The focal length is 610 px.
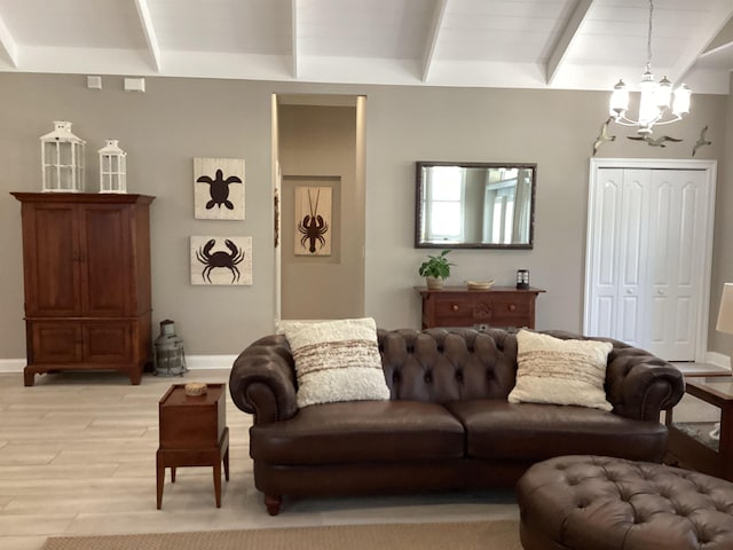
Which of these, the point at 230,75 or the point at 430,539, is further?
the point at 230,75

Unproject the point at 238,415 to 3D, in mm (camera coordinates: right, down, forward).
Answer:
(-970, 1066, 4637)

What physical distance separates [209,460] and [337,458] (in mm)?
628

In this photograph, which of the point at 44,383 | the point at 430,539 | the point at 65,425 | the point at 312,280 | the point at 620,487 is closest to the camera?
the point at 620,487

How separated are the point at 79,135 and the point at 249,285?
2080 millimetres

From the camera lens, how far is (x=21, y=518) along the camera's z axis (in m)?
2.94

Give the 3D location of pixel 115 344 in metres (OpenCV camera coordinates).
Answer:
(-2.19, 0.60, 5.32)

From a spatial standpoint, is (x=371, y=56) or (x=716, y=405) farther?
(x=371, y=56)

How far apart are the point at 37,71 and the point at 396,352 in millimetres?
4408

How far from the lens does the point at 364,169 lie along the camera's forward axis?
19.7 feet

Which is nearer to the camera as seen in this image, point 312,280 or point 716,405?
point 716,405

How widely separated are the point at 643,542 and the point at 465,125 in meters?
4.60

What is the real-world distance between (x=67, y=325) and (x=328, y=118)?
15.4 feet

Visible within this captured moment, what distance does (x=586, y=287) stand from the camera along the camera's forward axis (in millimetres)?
6164

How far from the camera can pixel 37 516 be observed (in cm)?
296

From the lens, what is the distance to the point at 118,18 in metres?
5.23

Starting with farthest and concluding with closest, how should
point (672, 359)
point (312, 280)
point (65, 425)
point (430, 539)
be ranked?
point (312, 280)
point (672, 359)
point (65, 425)
point (430, 539)

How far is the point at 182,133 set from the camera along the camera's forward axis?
5.75 m

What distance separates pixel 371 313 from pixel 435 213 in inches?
45.8

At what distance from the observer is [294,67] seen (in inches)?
220

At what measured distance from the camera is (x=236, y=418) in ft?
14.9

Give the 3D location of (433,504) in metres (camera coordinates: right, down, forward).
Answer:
(0.34, 1.18, 3.12)

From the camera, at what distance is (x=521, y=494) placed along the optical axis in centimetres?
241
